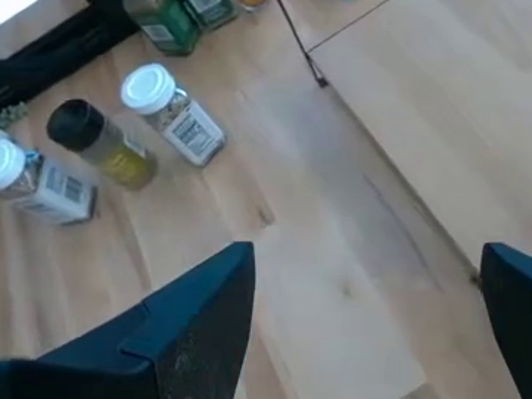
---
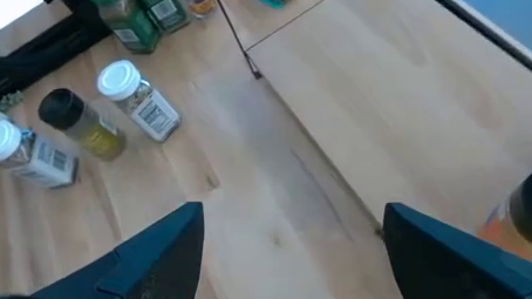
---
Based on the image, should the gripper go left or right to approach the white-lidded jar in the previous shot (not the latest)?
Left.

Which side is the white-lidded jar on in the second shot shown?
Left.

